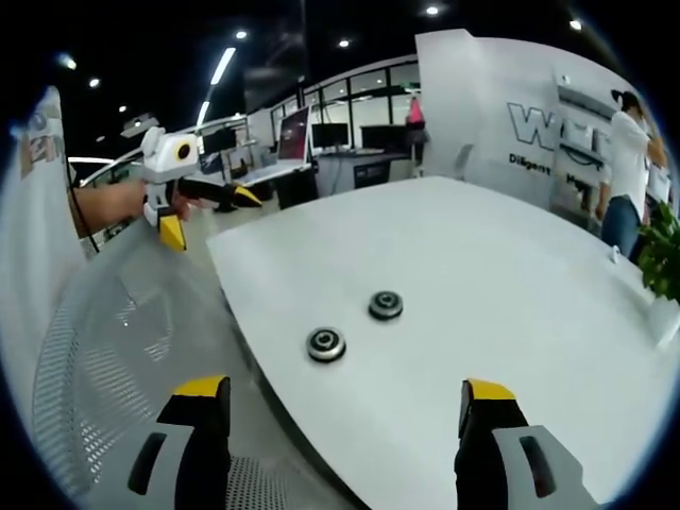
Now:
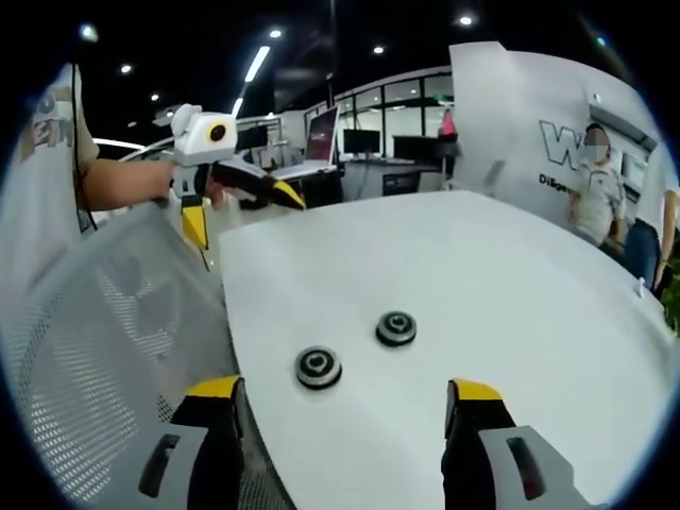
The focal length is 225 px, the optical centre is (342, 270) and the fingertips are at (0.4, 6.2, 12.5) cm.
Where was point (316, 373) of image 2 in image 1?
[325, 348]
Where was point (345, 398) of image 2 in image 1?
[352, 367]
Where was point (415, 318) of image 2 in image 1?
[401, 295]
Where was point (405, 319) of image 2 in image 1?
[392, 296]
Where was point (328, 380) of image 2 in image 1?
[336, 353]
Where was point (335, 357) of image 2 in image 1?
[339, 334]
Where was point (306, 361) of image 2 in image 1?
[316, 340]
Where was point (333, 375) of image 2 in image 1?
[339, 349]
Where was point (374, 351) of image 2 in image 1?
[368, 325]
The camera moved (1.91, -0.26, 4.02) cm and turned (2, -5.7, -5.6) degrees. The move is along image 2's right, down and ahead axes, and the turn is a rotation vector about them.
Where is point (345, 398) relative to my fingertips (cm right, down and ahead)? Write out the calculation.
Same point in image 1: (352, 367)
Lens distortion: noticeable, but triangulation still works here
Without the rotation = (352, 367) rotated by (-2, 5.7, 5.6) degrees = (365, 379)
Shift in x = 365 - 345 = 20 px
Pixels from centre = 365 - 342 = 23 px
Depth = (focal length * move right - pixels from centre * move ahead) / shift = (225 * 1.91 - 23 * 4.02) / 20 = (429.75 - 92.46) / 20 = 337.29 / 20 = 16.9 cm
Right of the camera ~ 0.2 cm
Down from the camera ~ 10.9 cm
Offset = (right, down, depth) - fingertips = (0.2, 10.9, 16.9) - (0.4, 6.2, 12.5) = (-0.2, 4.7, 4.4) cm
Would the fingertips close on that exact spot? no
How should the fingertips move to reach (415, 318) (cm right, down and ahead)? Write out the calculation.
Same point in image 1: (401, 295)
Lens distortion: small
Without the rotation = (401, 295) rotated by (-2, 5.7, 5.6) degrees = (423, 311)
Shift in x = 423 - 415 = 8 px, too small to triangulate
Depth by eye ~ 26.2 cm
Right of the camera ~ 8.9 cm
Down from the camera ~ 5.9 cm
Offset = (right, down, depth) - fingertips = (8.9, 5.9, 26.2) - (0.4, 6.2, 12.5) = (8.5, -0.3, 13.7) cm
Would the fingertips close on that exact spot? no
